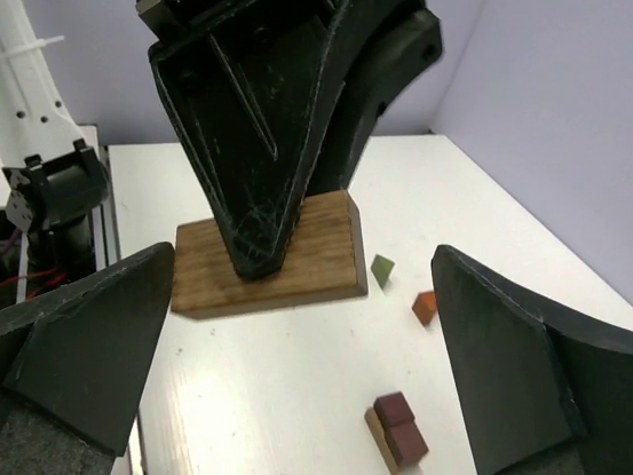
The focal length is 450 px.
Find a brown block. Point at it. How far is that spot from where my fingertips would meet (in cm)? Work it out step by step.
Where the fingertips would meet: at (301, 255), depth ≈ 14.9 cm
Brown block: at (425, 306), depth ≈ 55.5 cm
Ahead = object depth - fingertip depth = 55.5 - 14.9 = 40.6 cm
Right of the fingertips ≈ 13.7 cm
Down from the fingertips ≈ 11.6 cm
Total distance = √(ahead² + right² + down²) = √(40.6² + 13.7² + 11.6²) = 44.4 cm
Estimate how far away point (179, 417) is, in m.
0.414
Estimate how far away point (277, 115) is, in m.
0.144
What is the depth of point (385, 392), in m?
0.479
